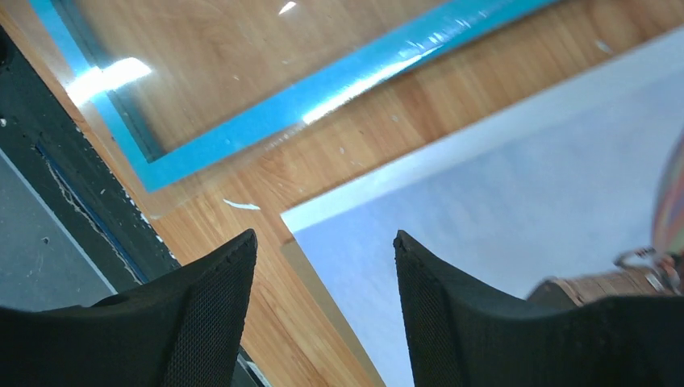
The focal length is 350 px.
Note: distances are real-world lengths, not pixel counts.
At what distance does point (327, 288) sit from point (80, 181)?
0.27 metres

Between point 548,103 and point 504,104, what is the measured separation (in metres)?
0.02

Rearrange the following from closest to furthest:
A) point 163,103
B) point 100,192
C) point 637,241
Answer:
point 637,241, point 163,103, point 100,192

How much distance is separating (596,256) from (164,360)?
0.21m

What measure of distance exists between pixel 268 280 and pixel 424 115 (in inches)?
7.46

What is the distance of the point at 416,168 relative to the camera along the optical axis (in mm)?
208

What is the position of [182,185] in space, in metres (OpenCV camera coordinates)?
(-0.130, -0.006, 0.287)

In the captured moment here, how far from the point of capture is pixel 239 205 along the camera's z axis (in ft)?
0.90

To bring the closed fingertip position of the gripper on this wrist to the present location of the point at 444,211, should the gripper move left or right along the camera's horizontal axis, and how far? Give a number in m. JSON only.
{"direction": "right", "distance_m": 0.070}

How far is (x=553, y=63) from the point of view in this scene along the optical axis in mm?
165

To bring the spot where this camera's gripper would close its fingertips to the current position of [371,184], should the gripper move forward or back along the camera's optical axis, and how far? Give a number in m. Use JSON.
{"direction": "forward", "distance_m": 0.073}

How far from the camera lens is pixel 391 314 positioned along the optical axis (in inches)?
10.11

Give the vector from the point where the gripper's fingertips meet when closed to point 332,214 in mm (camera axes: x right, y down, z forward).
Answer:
(2, -4, 89)

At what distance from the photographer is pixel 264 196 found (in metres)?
0.26

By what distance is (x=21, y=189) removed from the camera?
0.37 m

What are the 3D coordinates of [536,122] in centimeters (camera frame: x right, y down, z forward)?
(10.1, -3.5, 17.5)

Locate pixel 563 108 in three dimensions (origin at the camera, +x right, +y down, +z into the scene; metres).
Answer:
(0.110, -0.041, 0.169)

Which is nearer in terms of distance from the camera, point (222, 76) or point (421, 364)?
point (421, 364)

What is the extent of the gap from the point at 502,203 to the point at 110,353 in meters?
0.19

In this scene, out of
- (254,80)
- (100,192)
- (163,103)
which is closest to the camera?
(254,80)

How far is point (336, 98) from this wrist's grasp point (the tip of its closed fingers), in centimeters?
8.2

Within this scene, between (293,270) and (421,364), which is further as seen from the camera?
(293,270)

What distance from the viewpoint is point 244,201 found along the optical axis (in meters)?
0.27

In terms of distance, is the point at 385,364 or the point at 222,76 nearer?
the point at 222,76

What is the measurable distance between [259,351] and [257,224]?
147 mm

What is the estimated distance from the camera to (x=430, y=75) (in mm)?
187

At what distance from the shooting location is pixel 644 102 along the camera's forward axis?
15.7 cm
